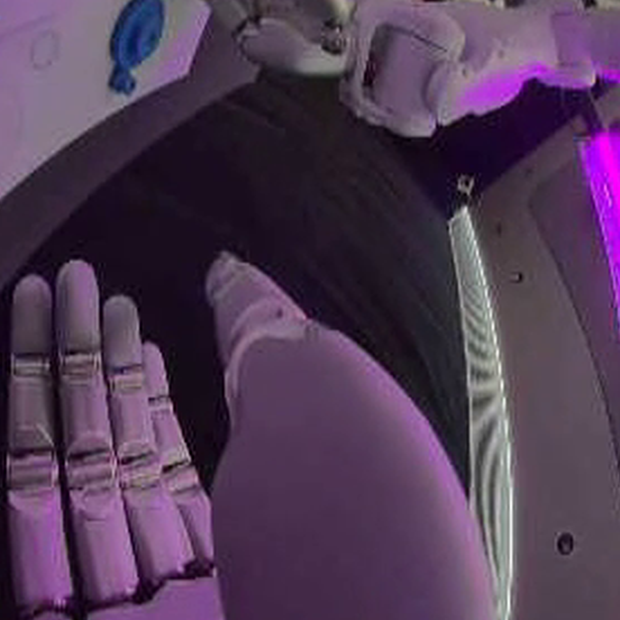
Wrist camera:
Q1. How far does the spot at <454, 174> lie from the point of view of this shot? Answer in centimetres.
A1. Somewhere near 317.7cm.

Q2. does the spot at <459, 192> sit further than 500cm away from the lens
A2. No

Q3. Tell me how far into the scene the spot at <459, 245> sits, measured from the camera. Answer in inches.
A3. Roughly 110.9in.

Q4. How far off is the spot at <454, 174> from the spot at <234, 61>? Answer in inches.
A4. Just about 128.8in.

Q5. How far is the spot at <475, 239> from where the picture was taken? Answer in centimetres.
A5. Around 275.5cm.

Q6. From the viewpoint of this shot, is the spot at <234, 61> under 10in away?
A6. No

